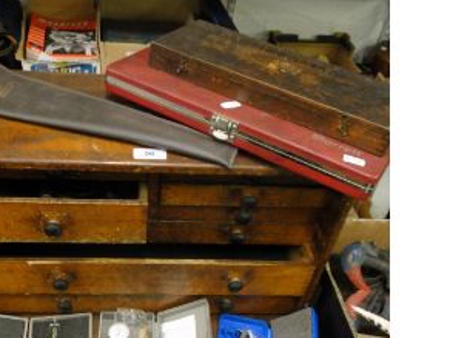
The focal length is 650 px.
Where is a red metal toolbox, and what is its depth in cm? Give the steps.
Pixel: (247, 128)
Edges: (108, 70), (376, 181)
Apparent span = sqrt((376 - 108)**2 + (181 - 70)**2) = 290 px
Real span ~ 36.8 cm
Distance from the camera = focal length * real span / apparent span = 650 * 36.8 / 290 = 82.5 cm
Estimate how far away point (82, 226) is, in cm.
87.9
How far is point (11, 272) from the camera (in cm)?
94.3
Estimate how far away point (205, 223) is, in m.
0.924
